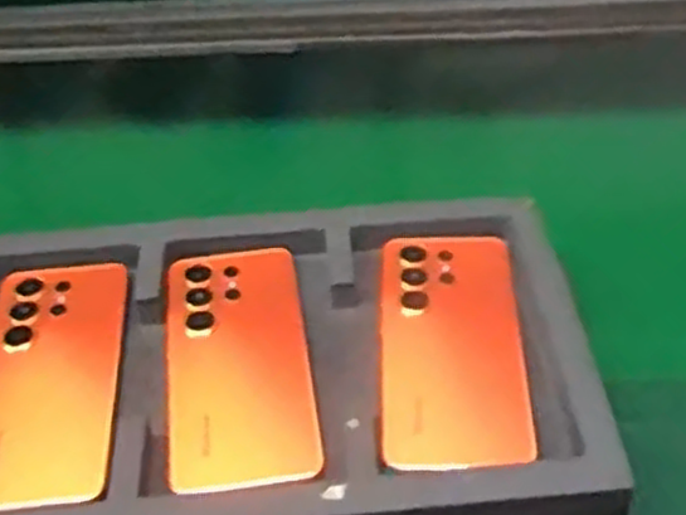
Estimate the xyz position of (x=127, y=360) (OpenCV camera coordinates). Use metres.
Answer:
(-0.122, 0.058, 0.523)

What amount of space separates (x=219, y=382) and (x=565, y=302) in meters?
0.203

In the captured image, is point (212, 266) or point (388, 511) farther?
point (212, 266)

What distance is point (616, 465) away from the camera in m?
0.439

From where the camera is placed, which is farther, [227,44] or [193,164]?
[227,44]

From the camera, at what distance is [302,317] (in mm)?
545

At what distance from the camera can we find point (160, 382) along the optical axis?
0.513 m

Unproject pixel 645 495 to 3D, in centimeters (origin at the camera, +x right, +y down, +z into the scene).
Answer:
(16.7, 13.1, 50.7)

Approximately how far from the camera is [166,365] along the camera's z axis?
0.519 meters

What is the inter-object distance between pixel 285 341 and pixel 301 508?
0.379 feet

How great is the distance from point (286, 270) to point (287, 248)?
21mm

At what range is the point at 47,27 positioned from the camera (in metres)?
0.910

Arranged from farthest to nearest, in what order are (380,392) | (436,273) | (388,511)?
(436,273) → (380,392) → (388,511)

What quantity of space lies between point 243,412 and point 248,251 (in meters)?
0.126

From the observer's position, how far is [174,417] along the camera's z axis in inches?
19.33

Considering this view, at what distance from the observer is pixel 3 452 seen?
0.477 meters

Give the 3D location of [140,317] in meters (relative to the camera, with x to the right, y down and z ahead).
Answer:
(-0.119, 0.035, 0.543)

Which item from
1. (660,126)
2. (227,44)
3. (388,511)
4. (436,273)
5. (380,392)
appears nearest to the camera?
(388,511)

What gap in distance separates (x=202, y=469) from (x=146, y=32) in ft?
1.836

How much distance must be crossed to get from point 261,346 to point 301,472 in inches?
3.59

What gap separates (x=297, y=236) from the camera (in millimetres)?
585

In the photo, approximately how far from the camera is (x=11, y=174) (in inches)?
31.39

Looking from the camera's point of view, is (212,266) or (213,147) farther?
(213,147)
